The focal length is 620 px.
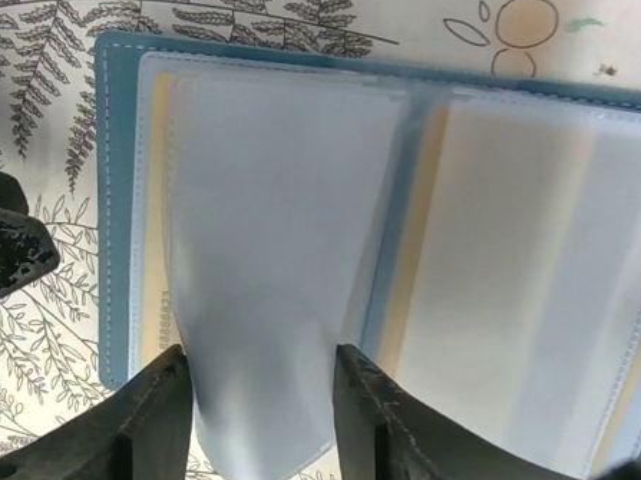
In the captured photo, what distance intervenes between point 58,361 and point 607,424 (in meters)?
0.162

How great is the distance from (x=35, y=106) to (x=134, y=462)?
127mm

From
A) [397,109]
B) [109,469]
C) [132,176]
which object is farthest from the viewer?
[132,176]

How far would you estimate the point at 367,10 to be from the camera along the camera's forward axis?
0.150 metres

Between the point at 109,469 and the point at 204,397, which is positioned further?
the point at 204,397

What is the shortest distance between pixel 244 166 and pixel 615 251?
0.084 m

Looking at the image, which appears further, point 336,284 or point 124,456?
point 336,284

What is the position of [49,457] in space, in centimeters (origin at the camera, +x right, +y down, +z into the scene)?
(-3.6, 2.9, 7.8)

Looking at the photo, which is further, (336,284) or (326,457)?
(326,457)

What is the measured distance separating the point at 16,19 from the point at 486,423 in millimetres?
165

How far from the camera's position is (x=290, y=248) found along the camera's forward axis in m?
0.142

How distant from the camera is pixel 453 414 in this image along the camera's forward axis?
0.523 feet

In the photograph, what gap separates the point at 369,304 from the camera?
158mm

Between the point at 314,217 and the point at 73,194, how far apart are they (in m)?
0.080

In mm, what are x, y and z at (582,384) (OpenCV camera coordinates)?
(62, 35, 150)

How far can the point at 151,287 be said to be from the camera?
0.179m

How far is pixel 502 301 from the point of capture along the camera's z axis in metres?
0.149

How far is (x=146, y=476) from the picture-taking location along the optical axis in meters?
0.089

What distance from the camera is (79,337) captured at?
19.1cm

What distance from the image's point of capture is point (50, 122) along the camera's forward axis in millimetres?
172

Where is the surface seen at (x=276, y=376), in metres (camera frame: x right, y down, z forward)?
(-0.011, 0.033, 0.147)

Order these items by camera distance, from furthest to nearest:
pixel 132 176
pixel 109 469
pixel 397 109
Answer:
1. pixel 132 176
2. pixel 397 109
3. pixel 109 469

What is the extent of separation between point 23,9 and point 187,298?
0.304ft
